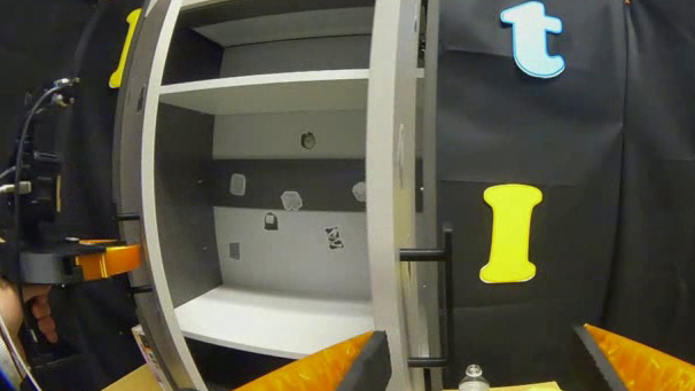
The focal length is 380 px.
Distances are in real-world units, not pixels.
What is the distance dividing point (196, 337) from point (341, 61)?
71.3cm

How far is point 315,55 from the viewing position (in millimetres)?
806

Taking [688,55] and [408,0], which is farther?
[688,55]

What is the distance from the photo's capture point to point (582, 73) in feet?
2.912

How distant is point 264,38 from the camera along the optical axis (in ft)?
2.544

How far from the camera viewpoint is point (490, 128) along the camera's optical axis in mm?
932

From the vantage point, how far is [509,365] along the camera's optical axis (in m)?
0.974

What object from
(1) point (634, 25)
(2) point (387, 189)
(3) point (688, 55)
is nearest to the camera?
(2) point (387, 189)

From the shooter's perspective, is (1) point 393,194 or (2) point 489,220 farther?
(2) point 489,220

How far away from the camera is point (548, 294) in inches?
37.01

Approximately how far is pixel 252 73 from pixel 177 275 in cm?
54.2

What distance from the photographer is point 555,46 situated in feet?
2.948

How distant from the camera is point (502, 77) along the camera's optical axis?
3.025 ft

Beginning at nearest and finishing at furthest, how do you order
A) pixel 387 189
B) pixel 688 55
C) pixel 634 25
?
pixel 387 189 < pixel 688 55 < pixel 634 25

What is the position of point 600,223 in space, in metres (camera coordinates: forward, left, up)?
(0.905, -0.738, -0.108)

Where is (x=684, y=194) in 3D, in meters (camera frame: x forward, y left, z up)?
(0.653, -0.845, -0.015)

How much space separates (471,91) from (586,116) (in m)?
0.367

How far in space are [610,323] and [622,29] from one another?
115.2 cm

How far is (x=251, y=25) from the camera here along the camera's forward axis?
2.247 ft

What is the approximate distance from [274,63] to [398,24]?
0.693m

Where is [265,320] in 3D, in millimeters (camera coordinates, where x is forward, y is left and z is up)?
(679, 176, -270)

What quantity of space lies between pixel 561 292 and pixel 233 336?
90.4 cm

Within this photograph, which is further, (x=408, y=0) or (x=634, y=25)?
(x=634, y=25)
